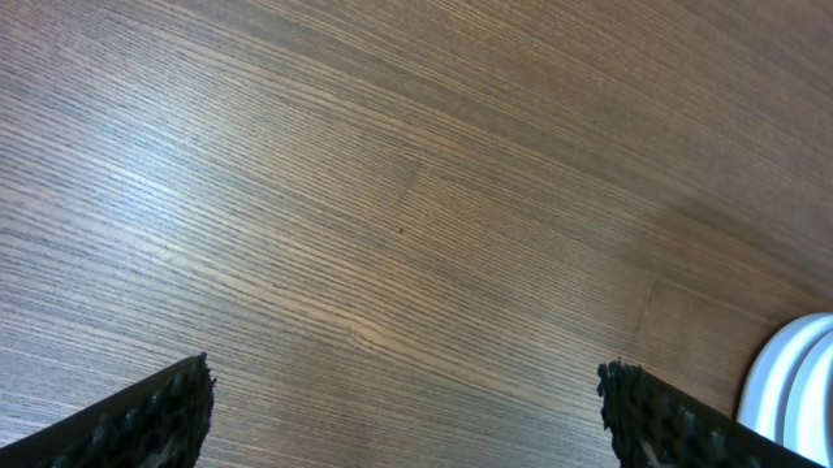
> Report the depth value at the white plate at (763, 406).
24.8 cm.
